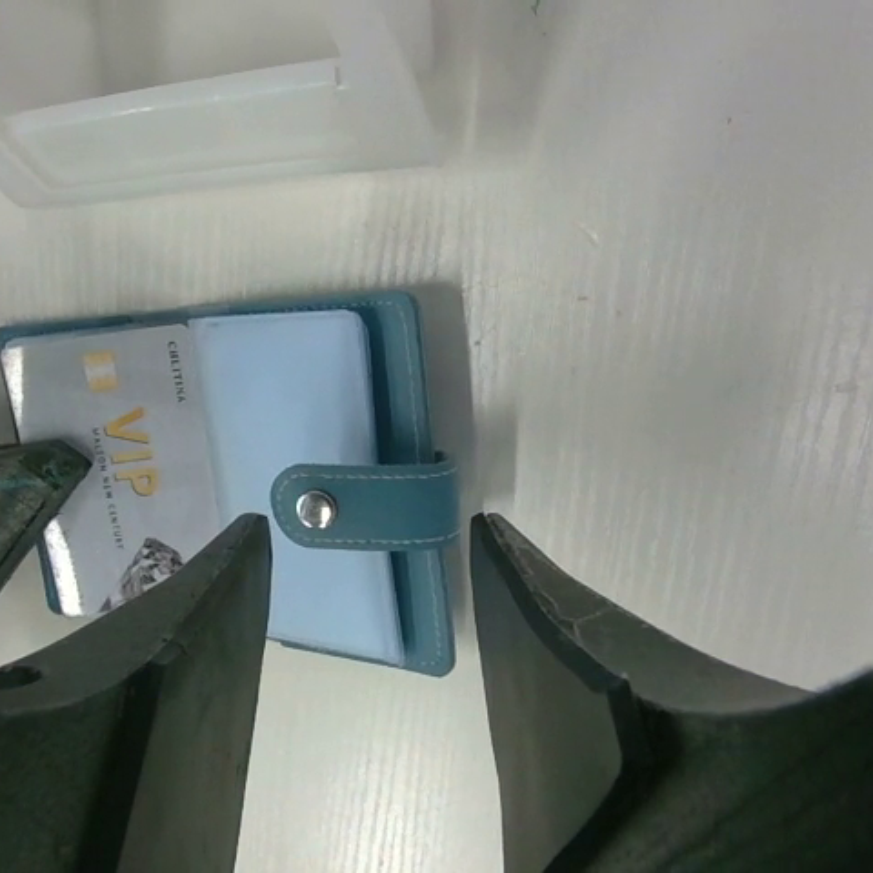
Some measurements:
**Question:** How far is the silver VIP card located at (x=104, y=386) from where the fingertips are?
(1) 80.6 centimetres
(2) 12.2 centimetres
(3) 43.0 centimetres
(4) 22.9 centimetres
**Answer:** 2

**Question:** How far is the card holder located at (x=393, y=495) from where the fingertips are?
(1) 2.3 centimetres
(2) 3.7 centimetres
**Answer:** 2

